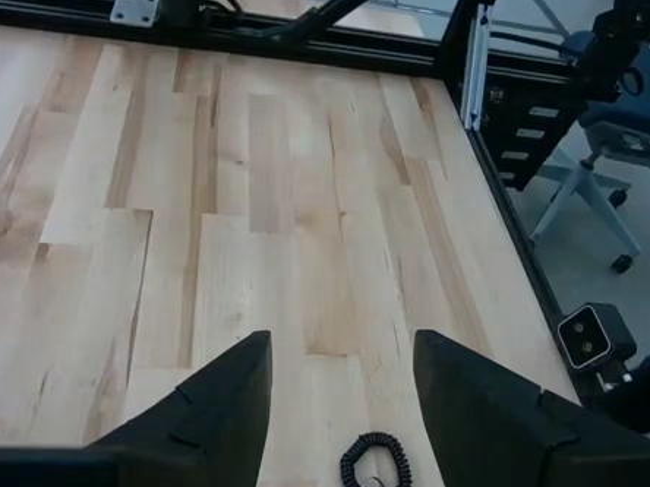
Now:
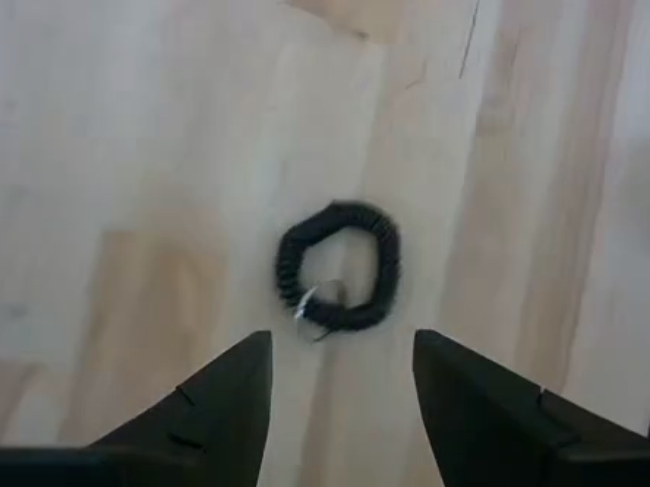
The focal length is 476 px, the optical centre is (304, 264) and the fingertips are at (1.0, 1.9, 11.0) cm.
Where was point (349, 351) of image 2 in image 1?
out of view
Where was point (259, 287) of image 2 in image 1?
out of view
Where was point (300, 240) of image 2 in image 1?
[349, 460]
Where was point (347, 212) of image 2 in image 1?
[368, 439]
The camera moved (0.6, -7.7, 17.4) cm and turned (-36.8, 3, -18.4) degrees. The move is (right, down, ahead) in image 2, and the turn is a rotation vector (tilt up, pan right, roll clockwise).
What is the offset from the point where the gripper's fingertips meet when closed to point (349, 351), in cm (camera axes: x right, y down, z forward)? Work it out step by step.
In image 1: out of view, so can't triangulate
Depth ≈ 18.8 cm
Right of the camera = (x - centre x) · depth / focal length = (349 - 304) · 18.8 / 476 = 1.8 cm
Down from the camera = (y - centre y) · depth / focal length = (351 - 264) · 18.8 / 476 = 3.4 cm
From the fingertips = (right, down, depth) - fingertips = (1.8, 3.4, 18.8) - (1.0, 1.9, 11.0) = (0.8, 1.5, 7.8) cm
Between the fingers? no
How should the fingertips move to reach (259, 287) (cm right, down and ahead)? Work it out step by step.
In image 1: out of view, so can't triangulate
Depth ≈ 17.5 cm
Right of the camera = (x - centre x) · depth / focal length = (259 - 304) · 17.5 / 476 = -1.7 cm
Down from the camera = (y - centre y) · depth / focal length = (287 - 264) · 17.5 / 476 = 0.8 cm
From the fingertips = (right, down, depth) - fingertips = (-1.7, 0.8, 17.5) - (1.0, 1.9, 11.0) = (-2.7, -1.1, 6.5) cm
Between the fingers? no
